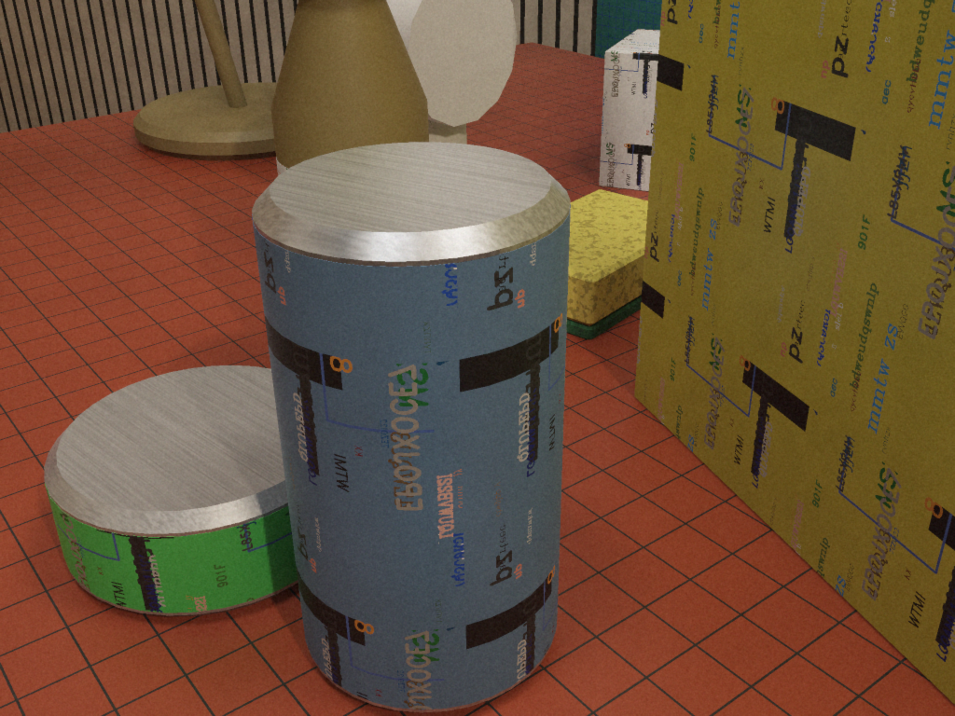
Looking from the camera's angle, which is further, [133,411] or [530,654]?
[133,411]

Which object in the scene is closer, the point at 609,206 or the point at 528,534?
the point at 528,534

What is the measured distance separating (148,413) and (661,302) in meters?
0.167

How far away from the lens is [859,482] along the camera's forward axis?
10.14 inches

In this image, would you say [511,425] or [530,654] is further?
[530,654]

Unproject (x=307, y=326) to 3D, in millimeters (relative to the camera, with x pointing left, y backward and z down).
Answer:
(33, -195, -6)

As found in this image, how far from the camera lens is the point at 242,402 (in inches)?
11.86

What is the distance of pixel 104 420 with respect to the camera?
29.3cm

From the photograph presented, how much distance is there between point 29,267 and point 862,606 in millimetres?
402

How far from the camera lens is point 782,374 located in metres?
0.280

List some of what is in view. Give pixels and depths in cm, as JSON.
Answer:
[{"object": "can", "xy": [176, 494], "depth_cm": 26.0}]

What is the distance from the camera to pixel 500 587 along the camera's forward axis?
22.4cm

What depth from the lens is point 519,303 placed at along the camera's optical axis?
0.194 meters

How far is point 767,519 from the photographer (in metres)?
0.301

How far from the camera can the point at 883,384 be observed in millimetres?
243

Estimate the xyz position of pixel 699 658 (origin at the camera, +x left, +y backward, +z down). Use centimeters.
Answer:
(-5.6, -25.5, 7.6)

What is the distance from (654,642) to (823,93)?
0.144 metres

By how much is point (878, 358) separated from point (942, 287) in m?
0.028
